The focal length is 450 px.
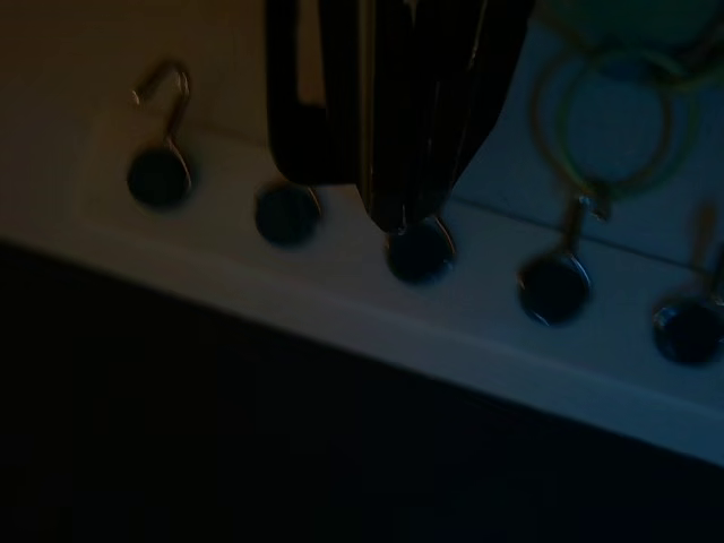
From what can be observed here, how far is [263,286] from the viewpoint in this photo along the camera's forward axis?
150 millimetres

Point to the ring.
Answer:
(617, 136)

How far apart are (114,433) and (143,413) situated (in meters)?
0.014

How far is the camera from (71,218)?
0.506 feet

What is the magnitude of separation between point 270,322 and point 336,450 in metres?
0.050

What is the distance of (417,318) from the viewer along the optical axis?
0.145 metres

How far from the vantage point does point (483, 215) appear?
13.8cm

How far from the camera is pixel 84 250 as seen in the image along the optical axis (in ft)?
0.510

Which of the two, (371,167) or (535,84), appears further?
(535,84)

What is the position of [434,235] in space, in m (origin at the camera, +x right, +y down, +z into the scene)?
(0.023, -0.014, 0.140)

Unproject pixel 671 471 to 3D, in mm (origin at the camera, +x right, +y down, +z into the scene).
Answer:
(99, 62, 143)

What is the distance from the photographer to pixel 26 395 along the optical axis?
6.37 inches

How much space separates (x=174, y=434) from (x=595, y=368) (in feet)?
0.472

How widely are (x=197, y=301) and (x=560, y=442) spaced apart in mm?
130

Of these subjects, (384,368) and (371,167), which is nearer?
(371,167)

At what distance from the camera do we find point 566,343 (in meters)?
0.140

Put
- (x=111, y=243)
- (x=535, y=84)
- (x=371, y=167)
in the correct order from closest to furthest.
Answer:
1. (x=371, y=167)
2. (x=535, y=84)
3. (x=111, y=243)

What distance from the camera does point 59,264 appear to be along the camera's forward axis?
0.156 m
